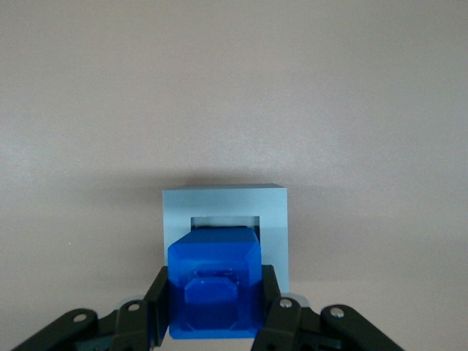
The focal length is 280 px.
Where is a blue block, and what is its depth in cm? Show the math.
Pixel: (215, 262)
Edges: (170, 284), (260, 282)
Apparent size = √((260 − 170)² + (284 − 282)²) = 90 px
Real size ≈ 4.3 cm
Depth = focal length × real size / apparent size = 280 × 4.3 / 90 = 13.4 cm
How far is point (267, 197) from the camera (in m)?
0.188
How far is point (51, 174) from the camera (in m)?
0.281
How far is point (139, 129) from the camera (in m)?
0.280
